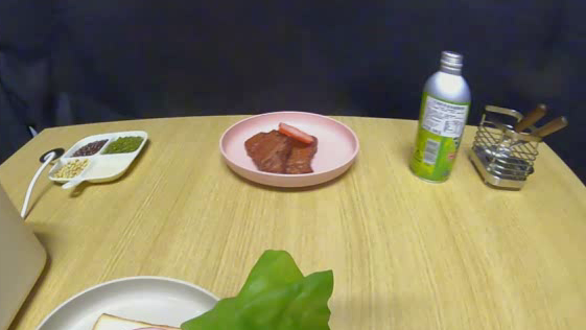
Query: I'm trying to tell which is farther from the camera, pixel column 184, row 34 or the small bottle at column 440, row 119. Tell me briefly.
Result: Pixel column 184, row 34 is farther.
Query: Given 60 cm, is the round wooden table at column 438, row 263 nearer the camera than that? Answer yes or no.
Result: yes
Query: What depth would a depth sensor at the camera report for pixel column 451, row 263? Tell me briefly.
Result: Depth: 32.5 cm.
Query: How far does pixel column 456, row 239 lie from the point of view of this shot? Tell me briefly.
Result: Approximately 36.0 cm.
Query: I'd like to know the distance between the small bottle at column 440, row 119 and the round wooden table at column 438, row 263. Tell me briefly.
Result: It comes to 20.5 cm.
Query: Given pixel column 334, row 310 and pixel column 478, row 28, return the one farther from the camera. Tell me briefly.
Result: pixel column 478, row 28
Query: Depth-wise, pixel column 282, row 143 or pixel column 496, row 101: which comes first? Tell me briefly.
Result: pixel column 282, row 143
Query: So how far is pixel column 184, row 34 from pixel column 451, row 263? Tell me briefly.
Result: About 69.0 cm.
